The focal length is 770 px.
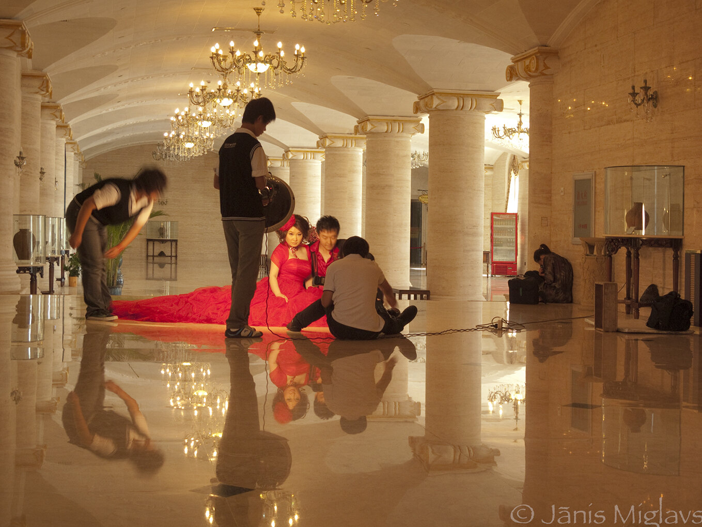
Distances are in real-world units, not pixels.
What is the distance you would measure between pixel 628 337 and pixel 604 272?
3520 mm

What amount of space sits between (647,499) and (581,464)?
0.39 meters

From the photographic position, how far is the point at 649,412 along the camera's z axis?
372cm

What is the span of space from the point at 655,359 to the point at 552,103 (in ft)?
24.4

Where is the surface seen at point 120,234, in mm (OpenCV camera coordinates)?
(-4328, -552, 14464)

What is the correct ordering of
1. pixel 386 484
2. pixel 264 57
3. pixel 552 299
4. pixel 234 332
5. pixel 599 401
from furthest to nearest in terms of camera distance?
1. pixel 264 57
2. pixel 552 299
3. pixel 234 332
4. pixel 599 401
5. pixel 386 484

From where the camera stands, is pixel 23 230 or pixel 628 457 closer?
pixel 628 457

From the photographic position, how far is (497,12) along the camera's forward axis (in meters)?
11.8

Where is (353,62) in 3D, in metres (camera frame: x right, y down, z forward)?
(0.04, -4.21, 16.15)

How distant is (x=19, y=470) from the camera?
260 cm

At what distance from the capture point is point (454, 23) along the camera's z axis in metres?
12.8

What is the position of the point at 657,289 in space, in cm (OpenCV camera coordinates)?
(370, 31, 925)

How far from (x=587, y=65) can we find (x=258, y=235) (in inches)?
280

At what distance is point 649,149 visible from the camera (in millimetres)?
9703

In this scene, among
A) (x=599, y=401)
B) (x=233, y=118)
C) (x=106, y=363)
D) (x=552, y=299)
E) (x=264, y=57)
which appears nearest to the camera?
(x=599, y=401)

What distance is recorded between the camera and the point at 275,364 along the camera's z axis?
490cm

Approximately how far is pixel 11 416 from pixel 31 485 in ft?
3.23

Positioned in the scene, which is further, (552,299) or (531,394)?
(552,299)

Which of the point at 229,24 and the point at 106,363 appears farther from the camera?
the point at 229,24

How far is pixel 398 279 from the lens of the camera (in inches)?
759

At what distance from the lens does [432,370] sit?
481cm

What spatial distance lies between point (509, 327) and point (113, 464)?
5548mm

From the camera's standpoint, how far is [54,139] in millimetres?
19004
